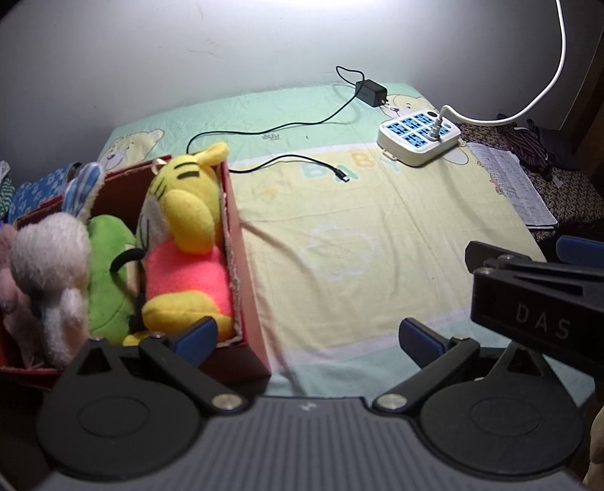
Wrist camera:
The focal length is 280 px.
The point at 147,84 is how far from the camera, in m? 0.47 metres
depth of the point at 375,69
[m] 0.58 metres
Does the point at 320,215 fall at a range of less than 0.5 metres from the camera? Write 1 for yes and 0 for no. 1
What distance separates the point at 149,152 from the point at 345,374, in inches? 20 inches
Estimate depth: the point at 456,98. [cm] 68 centimetres
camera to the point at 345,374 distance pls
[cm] 26 centimetres
